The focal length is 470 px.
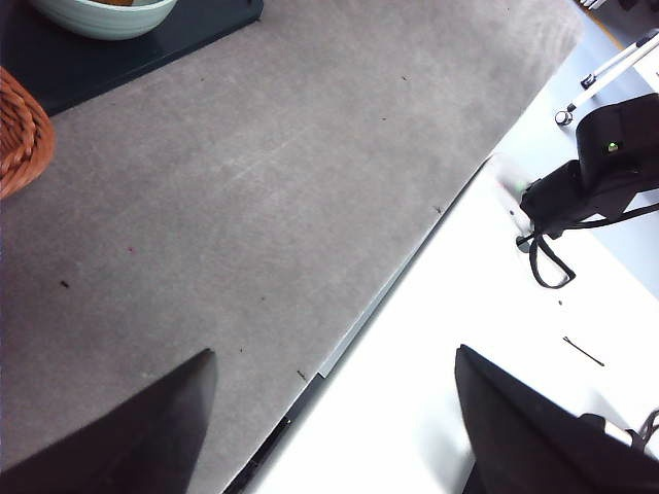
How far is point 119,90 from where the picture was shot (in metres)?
0.344

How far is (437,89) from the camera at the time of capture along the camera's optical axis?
1.762ft

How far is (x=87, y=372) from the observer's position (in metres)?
0.264

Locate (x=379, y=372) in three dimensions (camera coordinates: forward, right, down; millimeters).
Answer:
(353, 32, 94)

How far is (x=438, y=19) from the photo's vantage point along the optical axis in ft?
1.958

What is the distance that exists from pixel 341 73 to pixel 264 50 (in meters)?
0.081

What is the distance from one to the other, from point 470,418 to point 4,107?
0.268 meters

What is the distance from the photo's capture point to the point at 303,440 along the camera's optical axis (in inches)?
12.01

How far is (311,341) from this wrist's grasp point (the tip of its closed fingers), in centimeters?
21.7

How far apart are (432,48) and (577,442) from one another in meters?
0.564

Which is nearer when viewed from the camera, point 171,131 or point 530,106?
point 171,131

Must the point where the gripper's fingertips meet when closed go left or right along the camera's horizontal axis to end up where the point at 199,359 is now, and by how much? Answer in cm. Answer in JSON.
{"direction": "left", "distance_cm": 3.4}

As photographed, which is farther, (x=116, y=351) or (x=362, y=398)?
(x=362, y=398)

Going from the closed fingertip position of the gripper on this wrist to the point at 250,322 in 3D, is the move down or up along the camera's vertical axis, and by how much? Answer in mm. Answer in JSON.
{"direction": "down", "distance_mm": 22}

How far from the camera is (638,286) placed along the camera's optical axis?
568 mm

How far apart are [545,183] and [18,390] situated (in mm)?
479

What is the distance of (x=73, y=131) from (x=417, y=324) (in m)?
0.290

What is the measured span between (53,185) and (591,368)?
0.490 m

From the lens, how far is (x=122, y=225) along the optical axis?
1.002ft

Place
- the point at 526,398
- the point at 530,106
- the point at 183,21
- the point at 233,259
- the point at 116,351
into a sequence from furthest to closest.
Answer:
the point at 530,106 > the point at 183,21 > the point at 233,259 > the point at 116,351 > the point at 526,398

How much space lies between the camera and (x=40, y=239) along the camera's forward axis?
279 millimetres

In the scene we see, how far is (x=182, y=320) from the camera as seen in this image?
0.983 ft

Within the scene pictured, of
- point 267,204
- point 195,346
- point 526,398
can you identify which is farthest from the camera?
point 267,204

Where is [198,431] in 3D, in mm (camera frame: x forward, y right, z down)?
(108, -32, 42)

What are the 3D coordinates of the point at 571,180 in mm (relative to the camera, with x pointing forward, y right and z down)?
(455, 227, -65)

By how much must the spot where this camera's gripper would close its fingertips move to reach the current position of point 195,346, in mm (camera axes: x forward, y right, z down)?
(174, -91, 33)

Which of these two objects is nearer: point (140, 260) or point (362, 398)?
point (140, 260)
